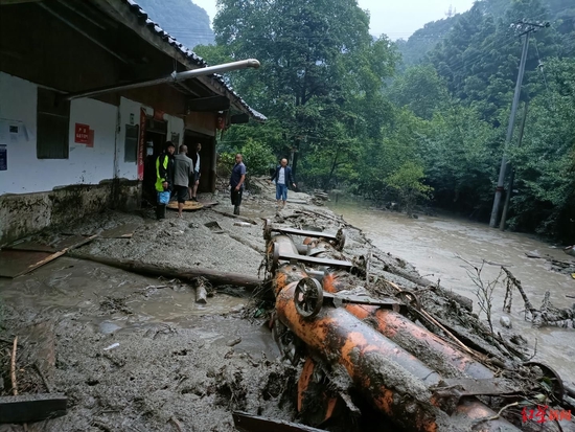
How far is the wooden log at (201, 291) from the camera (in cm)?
475.8
